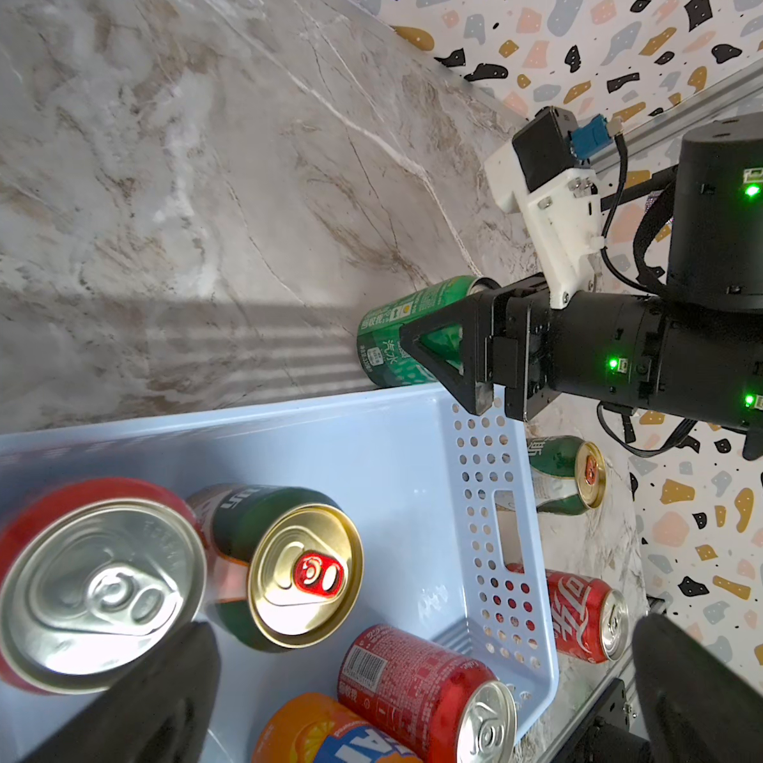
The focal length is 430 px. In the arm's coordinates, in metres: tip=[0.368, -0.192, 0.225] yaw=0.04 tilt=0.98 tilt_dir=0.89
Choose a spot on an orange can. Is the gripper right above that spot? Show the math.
Orange can: pixel (314, 732)
Going straight down, the gripper lands at: (244, 578)
Offset right in the image ≈ 0.073 m
Offset up in the image ≈ -0.094 m
Image right, in the arm's axes = (cos(yaw), sin(yaw)) = (cos(0.04), sin(0.04)) = (0.999, 0.040)
Image up, in the arm's axes = (-sin(yaw), cos(yaw)) = (-0.040, 0.999)
Move = offset right · image right + offset up · image up = 0.073 · (0.999, 0.040) + (-0.094) · (-0.040, 0.999) = (0.077, -0.091) m
Goal = tip + move = (0.368, -0.192) + (0.077, -0.091) = (0.445, -0.283) m
Distance to move = √(0.077² + (-0.091)²) = 0.119 m
Lined up (within 0.02 m)? 0.119 ≥ 0.02, so no
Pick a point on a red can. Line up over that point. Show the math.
Red can: pixel (429, 694)
Going straight down, the gripper lands at: (244, 578)
Offset right in the image ≈ 0.122 m
Offset up in the image ≈ -0.077 m
Image right, in the arm's axes = (cos(yaw), sin(yaw)) = (cos(0.04), sin(0.04)) = (0.999, 0.040)
Image up, in the arm's axes = (-sin(yaw), cos(yaw)) = (-0.040, 0.999)
Move = offset right · image right + offset up · image up = 0.122 · (0.999, 0.040) + (-0.077) · (-0.040, 0.999) = (0.125, -0.072) m
Goal = tip + move = (0.368, -0.192) + (0.125, -0.072) = (0.493, -0.264) m
Distance to move = √(0.125² + (-0.072)²) = 0.144 m
Lined up before moving (within 0.02 m)? 0.144 ≥ 0.02, so no
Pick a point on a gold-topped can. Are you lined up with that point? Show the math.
Gold-topped can: pixel (280, 535)
Going straight down, the gripper lands at: (244, 578)
Offset right in the image ≈ 0.014 m
Offset up in the image ≈ 0.013 m
Image right, in the arm's axes = (cos(yaw), sin(yaw)) = (cos(0.04), sin(0.04)) = (0.999, 0.040)
Image up, in the arm's axes = (-sin(yaw), cos(yaw)) = (-0.040, 0.999)
Move = offset right · image right + offset up · image up = 0.014 · (0.999, 0.040) + 0.013 · (-0.040, 0.999) = (0.013, 0.014) m
Goal = tip + move = (0.368, -0.192) + (0.013, 0.014) = (0.381, -0.178) m
Distance to move = √(0.013² + 0.014²) = 0.019 m
Lined up (within 0.02 m)? 0.019 < 0.02, so yes
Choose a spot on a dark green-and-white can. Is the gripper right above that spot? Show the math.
Dark green-and-white can: pixel (565, 457)
Going straight down, the gripper lands at: (244, 578)
Offset right in the image ≈ 0.260 m
Offset up in the image ≈ 0.055 m
Image right, in the arm's axes = (cos(yaw), sin(yaw)) = (cos(0.04), sin(0.04)) = (0.999, 0.040)
Image up, in the arm's axes = (-sin(yaw), cos(yaw)) = (-0.040, 0.999)
Move = offset right · image right + offset up · image up = 0.260 · (0.999, 0.040) + 0.055 · (-0.040, 0.999) = (0.258, 0.065) m
Goal = tip + move = (0.368, -0.192) + (0.258, 0.065) = (0.626, -0.127) m
Distance to move = √(0.258² + 0.065²) = 0.266 m
Lined up (within 0.02 m)? 0.266 ≥ 0.02, so no
